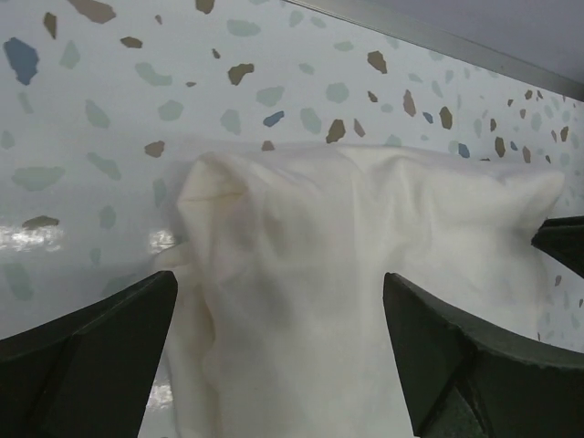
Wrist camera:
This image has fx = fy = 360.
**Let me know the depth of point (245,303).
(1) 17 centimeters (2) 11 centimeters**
1

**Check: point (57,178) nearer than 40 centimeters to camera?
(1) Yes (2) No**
1

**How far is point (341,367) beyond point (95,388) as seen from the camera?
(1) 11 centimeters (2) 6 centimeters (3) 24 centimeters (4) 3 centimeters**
1

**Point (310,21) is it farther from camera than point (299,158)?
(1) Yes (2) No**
1

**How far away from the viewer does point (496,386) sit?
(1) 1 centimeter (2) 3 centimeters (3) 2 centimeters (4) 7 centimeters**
4

